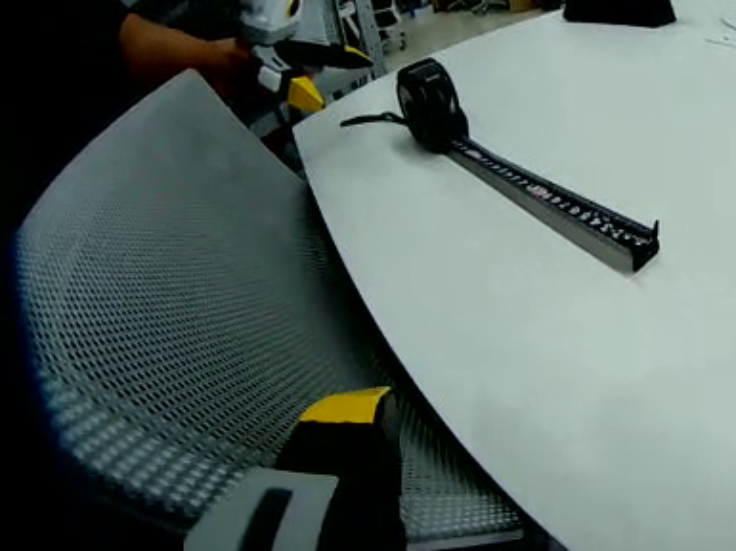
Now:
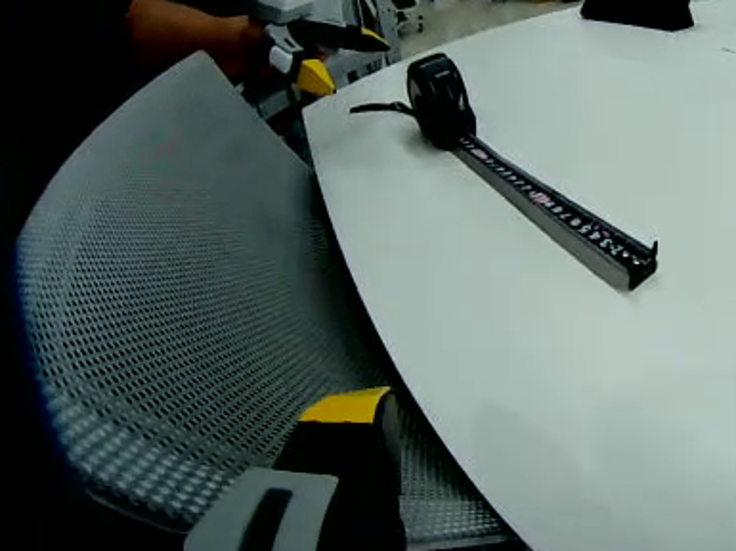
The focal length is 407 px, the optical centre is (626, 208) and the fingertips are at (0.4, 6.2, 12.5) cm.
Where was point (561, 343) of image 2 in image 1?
[567, 329]
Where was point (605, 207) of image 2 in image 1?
[602, 196]
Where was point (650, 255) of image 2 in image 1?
[652, 235]
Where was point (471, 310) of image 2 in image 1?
[474, 303]
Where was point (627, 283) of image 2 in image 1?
[630, 265]
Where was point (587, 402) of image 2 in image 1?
[597, 386]
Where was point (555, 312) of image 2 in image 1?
[560, 299]
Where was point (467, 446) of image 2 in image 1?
[478, 438]
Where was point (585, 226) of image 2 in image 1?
[585, 214]
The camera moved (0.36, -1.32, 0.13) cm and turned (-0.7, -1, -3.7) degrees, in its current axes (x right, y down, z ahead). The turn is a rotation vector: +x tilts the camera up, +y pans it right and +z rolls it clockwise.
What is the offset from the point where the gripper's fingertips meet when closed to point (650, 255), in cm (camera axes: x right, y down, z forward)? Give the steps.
Same point in image 1: (652, 235)
Lens distortion: small
With the camera's turn undone = (652, 235) rotated by (0.7, 1, 3.7) degrees = (657, 232)
Shift in y = 232 − 255 = -23 px
Pixels from centre = 232 − 208 = 24 px
Depth = (focal length × move down − pixels from centre × move ahead) / shift = (407 × (-1.32) − 24 × 0.13) / (-23) = (-537.24 − 3.12) / (-23) = -540.36 / (-23) = 23.5 cm
Right of the camera = (x − centre x) × depth / focal length = (650 − 626) × 23.5 / 407 = 1.4 cm
Down from the camera = (y − centre y) × depth / focal length = (255 − 208) × 23.5 / 407 = 2.7 cm
From the fingertips = (right, down, depth) − fingertips = (1.4, 2.7, 23.5) − (0.4, 6.2, 12.5) = (1.0, -3.5, 11.0) cm
If I closed now, would that point be between the fingertips? no
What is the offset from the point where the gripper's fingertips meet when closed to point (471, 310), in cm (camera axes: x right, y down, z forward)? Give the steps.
Same point in image 1: (474, 303)
Lens distortion: too large to triangulate
Estimated depth ≈ 22.8 cm
Right of the camera ≈ -9.4 cm
Down from the camera ≈ 6.2 cm
From the fingertips = (right, down, depth) − fingertips = (-9.4, 6.2, 22.8) − (0.4, 6.2, 12.5) = (-9.8, 0.0, 10.3) cm
If I closed now, would that point be between the fingertips? no
